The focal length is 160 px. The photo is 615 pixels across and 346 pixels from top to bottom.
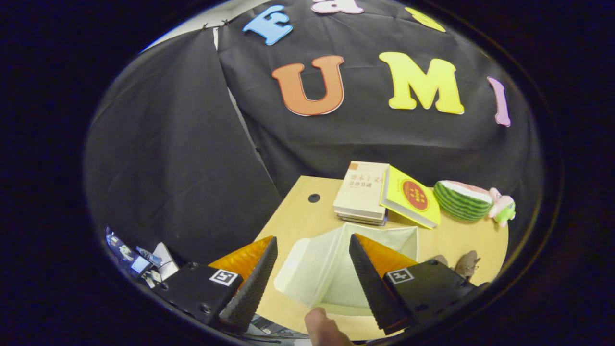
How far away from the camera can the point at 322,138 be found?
0.711 meters

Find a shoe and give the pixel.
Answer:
(467,263)

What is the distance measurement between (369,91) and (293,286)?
33.04 inches

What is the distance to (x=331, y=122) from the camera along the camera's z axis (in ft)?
2.141

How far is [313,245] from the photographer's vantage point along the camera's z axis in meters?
0.455

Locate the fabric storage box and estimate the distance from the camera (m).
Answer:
(331, 269), 0.286 m

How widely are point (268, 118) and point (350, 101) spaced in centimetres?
41.4

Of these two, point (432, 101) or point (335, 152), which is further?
point (335, 152)

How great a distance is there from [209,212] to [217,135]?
47.4 centimetres

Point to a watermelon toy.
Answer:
(461,199)

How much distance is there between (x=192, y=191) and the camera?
2.086 ft

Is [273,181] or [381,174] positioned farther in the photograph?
[273,181]

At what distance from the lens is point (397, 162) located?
652mm

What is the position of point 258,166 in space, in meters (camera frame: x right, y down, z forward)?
(-0.319, -0.083, 0.883)

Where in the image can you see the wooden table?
(298,216)

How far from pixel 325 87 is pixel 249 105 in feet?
1.383

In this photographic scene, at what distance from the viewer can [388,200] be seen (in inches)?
16.20

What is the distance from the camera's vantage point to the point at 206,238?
0.703m

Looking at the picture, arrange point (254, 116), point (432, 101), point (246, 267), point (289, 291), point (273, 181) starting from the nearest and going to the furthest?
point (246, 267) < point (289, 291) < point (432, 101) < point (254, 116) < point (273, 181)

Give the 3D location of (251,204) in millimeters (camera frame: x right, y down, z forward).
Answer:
(-376, 175, 900)

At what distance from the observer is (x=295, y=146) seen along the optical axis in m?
0.789
